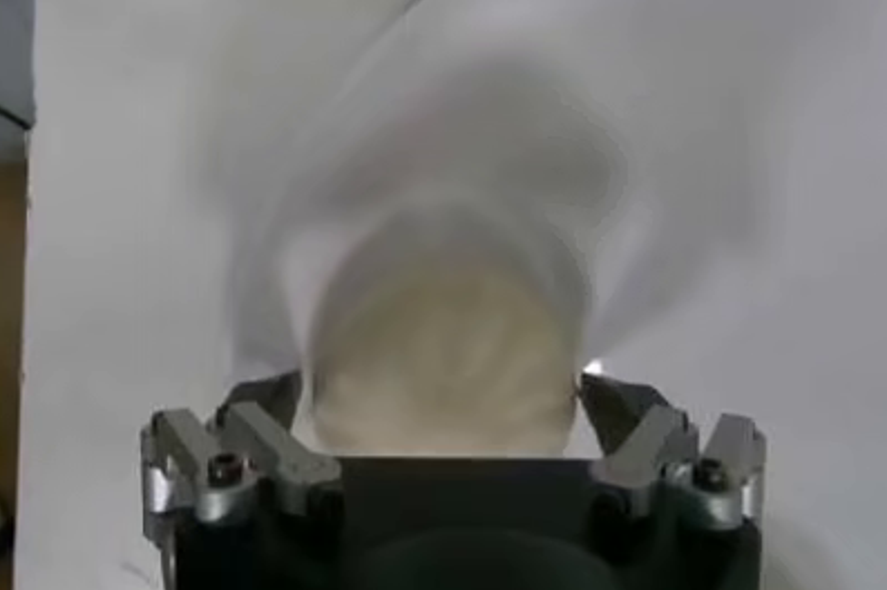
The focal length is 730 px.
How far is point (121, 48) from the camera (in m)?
0.243
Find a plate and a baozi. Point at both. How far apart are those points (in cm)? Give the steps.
Plate: pixel (847, 249), depth ~ 23.4 cm
Baozi: pixel (445, 340), depth ~ 23.1 cm
Difference across the image ~ 13.3 cm
Depth difference = 23.4 - 23.1 = 0.3 cm
Total distance = sqrt(difference across the image**2 + depth difference**2) = sqrt(13.3**2 + 0.3**2) = 13.3 cm
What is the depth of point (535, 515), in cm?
14.5
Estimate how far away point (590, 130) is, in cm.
22.9
